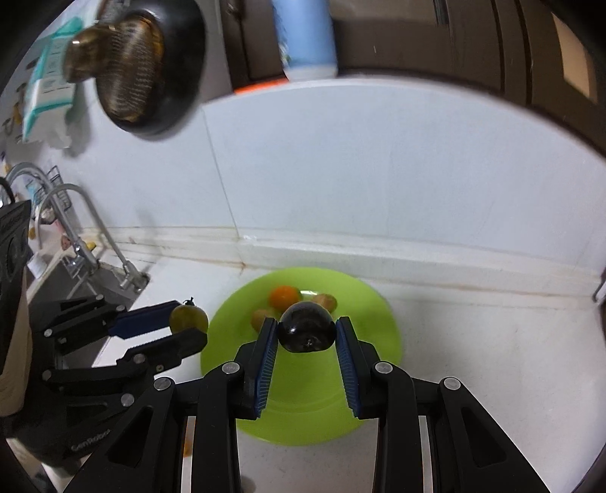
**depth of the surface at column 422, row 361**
8.5 inches.

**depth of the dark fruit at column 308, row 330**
4.3 inches.

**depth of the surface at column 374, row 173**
9.0 inches.

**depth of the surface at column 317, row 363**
9.1 inches.

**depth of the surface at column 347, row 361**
3.3 inches.

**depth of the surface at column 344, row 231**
11.5 inches.

